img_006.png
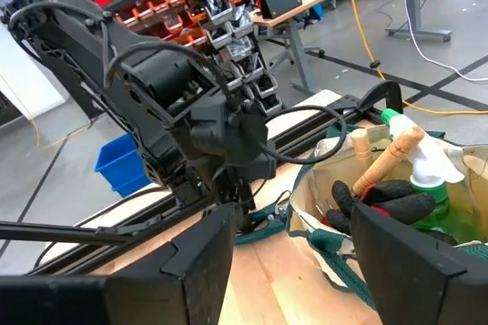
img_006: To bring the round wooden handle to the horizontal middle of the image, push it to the left.
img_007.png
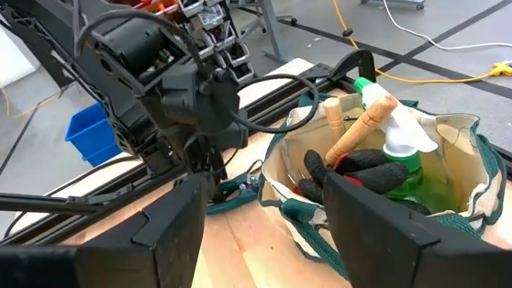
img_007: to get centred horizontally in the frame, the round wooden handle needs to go left.
